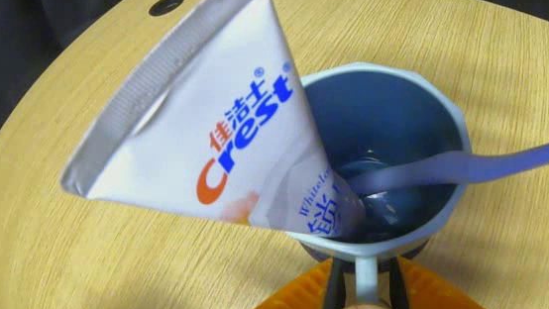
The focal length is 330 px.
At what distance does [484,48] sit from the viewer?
0.267m

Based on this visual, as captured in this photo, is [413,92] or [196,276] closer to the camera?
[413,92]

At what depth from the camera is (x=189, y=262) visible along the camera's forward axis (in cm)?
23.6

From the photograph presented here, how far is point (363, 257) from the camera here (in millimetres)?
118

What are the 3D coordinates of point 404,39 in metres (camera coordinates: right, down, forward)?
(0.135, -0.140, 0.299)

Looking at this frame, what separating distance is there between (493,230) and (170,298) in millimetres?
255

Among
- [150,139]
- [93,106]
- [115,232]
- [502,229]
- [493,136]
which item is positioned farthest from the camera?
[93,106]

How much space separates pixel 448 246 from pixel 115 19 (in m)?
0.616

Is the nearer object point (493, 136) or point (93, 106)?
point (493, 136)

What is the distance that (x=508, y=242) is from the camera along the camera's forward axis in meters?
0.177

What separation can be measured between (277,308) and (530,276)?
0.615 ft

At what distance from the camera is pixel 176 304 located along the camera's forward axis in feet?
0.731

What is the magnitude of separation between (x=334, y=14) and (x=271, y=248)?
29.7 cm

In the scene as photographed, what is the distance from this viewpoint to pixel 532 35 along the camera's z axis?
251mm

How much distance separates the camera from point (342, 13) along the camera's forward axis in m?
0.338

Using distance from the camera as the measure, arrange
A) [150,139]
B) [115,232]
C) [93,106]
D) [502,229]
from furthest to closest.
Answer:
[93,106], [115,232], [502,229], [150,139]

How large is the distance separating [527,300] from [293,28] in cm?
38.2

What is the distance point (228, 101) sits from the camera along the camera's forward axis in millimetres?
66

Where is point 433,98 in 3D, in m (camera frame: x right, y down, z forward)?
(0.072, -0.029, 0.131)

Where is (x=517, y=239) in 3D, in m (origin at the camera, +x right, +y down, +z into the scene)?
(0.169, 0.077, 0.175)

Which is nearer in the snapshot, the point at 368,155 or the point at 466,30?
the point at 368,155

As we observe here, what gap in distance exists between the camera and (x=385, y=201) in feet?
0.649
